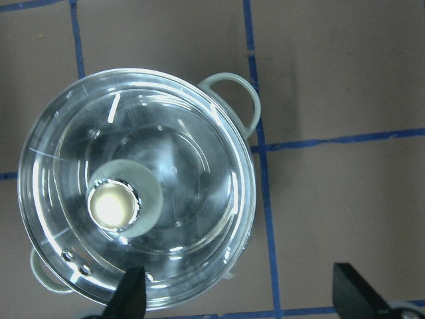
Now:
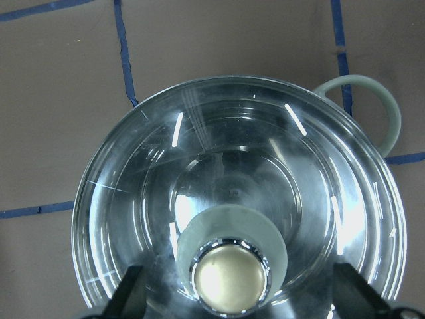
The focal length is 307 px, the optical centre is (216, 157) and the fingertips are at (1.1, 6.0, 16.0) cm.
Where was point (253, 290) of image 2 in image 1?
[128, 215]
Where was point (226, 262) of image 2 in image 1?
[111, 194]
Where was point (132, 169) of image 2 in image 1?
[74, 139]
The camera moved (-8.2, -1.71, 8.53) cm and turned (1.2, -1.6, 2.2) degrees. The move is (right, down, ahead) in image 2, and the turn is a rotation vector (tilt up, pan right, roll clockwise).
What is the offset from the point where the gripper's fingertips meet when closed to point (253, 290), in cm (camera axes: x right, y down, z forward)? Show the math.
Same point in image 1: (128, 215)
Lens distortion: small
Without the rotation = (128, 215) rotated by (-1.2, 1.6, -2.2) degrees = (139, 224)
Shift in x = 139 - 253 = -114 px
Pixels from centre = 139 - 216 = -77 px
Depth = (focal length × move right - pixels from centre × move ahead) / shift = (307 × (-8.2) - (-77) × 8.53) / (-114) = (-2517.4 - (-656.81)) / (-114) = -1860.59 / (-114) = 16.3 cm
Right of the camera = (x - centre x) × depth / focal length = (253 - 216) × 16.3 / 307 = 2.0 cm
Down from the camera = (y - centre y) × depth / focal length = (290 - 157) × 16.3 / 307 = 7.1 cm
Offset = (right, down, depth) - fingertips = (2.0, 7.1, 16.3) - (1.1, 6.0, 16.0) = (0.9, 1.1, 0.3) cm
Between the fingers? maybe
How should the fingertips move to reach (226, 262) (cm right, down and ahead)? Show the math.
Same point in image 1: (111, 194)
Lens distortion: small
Without the rotation = (111, 194) rotated by (-1.2, 1.6, -2.2) degrees = (122, 204)
Shift in x = 122 - 226 = -104 px
Pixels from centre = 122 - 216 = -94 px
Depth = (focal length × move right - pixels from centre × move ahead) / shift = (307 × (-8.2) - (-94) × 8.53) / (-104) = (-2517.4 - (-801.82)) / (-104) = -1715.58 / (-104) = 16.5 cm
Right of the camera = (x - centre x) × depth / focal length = (226 - 216) × 16.5 / 307 = 0.5 cm
Down from the camera = (y - centre y) × depth / focal length = (262 - 157) × 16.5 / 307 = 5.6 cm
Offset = (right, down, depth) - fingertips = (0.5, 5.6, 16.5) - (1.1, 6.0, 16.0) = (-0.6, -0.4, 0.5) cm
Between the fingers? maybe
